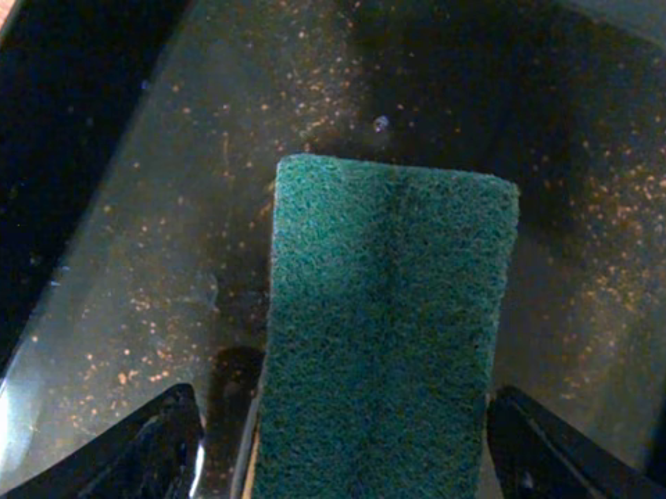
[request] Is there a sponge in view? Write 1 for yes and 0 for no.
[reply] 1
